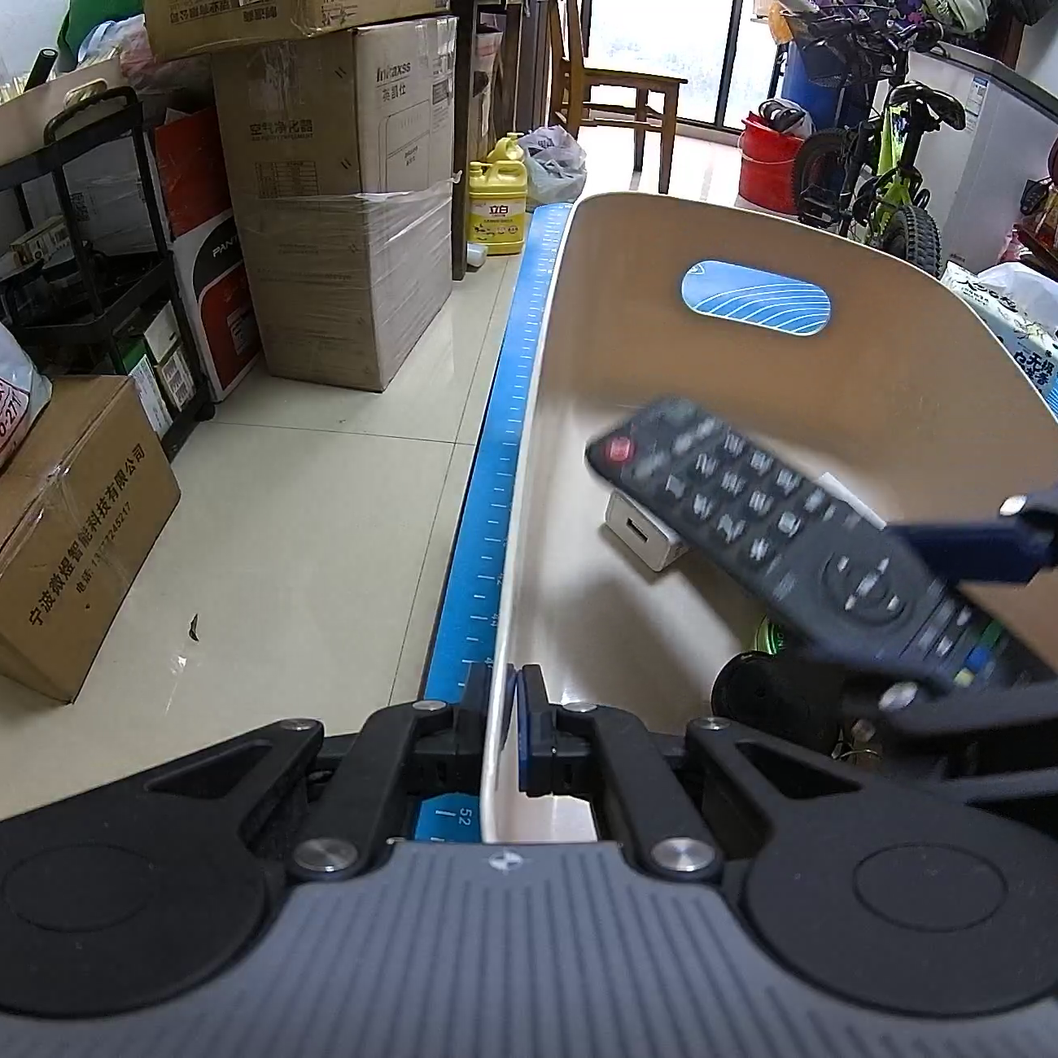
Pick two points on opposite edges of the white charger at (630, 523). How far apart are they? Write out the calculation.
True size: about 3.7 cm
Endpoints: (607, 502), (674, 562)
Size in pixels = sqrt((674 - 607)^2 + (562 - 502)^2) = 90 px
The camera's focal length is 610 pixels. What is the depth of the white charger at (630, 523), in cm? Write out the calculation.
Depth = focal length * true size / size in pixels = 610 * 3.7 / 90 = 25.1 cm
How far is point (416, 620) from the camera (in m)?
0.754
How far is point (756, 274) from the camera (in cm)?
45.1
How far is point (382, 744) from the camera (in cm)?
8.3
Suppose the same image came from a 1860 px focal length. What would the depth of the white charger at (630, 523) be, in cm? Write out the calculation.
Depth = focal length * true size / size in pixels = 1860 * 3.7 / 90 = 76.5 cm
